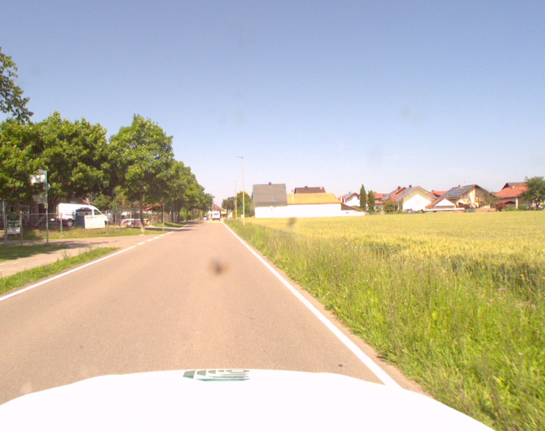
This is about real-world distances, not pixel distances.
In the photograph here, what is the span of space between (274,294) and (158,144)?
101 feet

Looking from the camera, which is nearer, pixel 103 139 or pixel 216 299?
pixel 216 299

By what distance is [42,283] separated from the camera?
28.6ft

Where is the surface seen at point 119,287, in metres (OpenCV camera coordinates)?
(-3.32, 1.53, 8.43)

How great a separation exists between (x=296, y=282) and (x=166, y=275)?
3330mm

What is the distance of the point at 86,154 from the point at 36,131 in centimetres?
452

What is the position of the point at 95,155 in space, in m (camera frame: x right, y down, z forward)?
(-14.33, -4.76, 31.28)

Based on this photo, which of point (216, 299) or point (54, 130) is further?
point (54, 130)

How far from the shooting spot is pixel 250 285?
8.82 m

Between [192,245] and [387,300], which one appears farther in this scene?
[192,245]

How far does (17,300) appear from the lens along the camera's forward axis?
22.8 ft

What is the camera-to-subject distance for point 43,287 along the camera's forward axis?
8.09 m

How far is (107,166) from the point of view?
31545 millimetres

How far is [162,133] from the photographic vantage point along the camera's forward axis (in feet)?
121

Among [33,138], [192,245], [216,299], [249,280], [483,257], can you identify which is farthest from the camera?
[33,138]

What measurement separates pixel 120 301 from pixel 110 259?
7.57 metres

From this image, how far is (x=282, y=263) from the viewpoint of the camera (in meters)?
11.8

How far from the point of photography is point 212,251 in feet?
55.4

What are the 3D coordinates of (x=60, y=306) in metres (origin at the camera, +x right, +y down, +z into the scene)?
(-3.64, 1.53, 6.54)

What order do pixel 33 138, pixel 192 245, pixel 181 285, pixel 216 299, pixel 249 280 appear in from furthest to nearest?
pixel 33 138, pixel 192 245, pixel 249 280, pixel 181 285, pixel 216 299

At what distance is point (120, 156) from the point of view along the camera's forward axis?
34047mm

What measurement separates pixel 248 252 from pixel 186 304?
9.24 meters

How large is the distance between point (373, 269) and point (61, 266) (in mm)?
9068
